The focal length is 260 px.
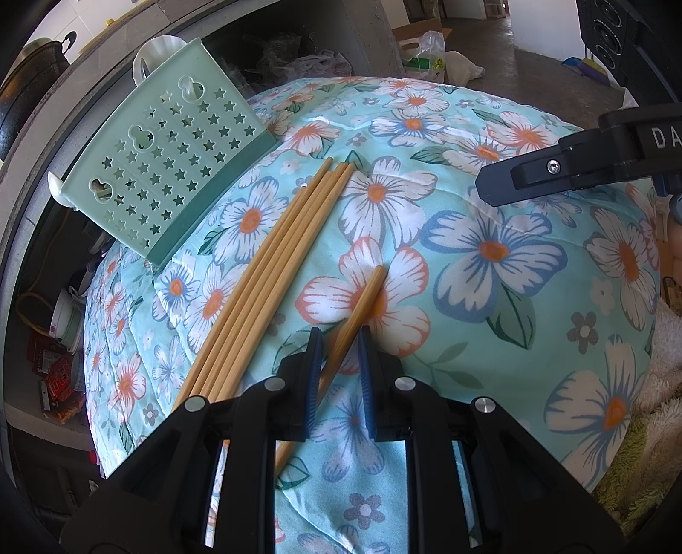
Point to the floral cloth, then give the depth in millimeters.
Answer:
(490, 256), 101 millimeters

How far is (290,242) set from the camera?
14.3 centimetres

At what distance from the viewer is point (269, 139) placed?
215 millimetres

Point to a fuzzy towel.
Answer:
(665, 362)

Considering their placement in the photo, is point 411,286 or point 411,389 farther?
point 411,286

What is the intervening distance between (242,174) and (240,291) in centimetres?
12.5

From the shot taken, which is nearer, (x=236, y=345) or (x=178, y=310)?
(x=236, y=345)

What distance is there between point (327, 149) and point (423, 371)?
0.538ft

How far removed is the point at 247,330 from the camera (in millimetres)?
126

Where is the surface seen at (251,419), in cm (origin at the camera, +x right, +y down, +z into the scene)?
(-2.5, 4.1, 6.1)

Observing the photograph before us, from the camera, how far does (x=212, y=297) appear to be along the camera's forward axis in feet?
0.499

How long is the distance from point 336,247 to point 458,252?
2.40 inches

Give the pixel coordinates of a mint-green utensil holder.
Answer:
[166,179]

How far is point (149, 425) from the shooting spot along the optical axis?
0.403 ft

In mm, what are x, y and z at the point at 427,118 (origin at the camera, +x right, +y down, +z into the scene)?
(65, -119, 170)

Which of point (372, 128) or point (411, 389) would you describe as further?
point (372, 128)

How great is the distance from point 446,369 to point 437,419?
32mm

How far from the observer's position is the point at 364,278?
121mm

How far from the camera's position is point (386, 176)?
145 millimetres

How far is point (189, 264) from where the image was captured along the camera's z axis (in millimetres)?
179

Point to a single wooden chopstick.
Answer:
(367, 294)
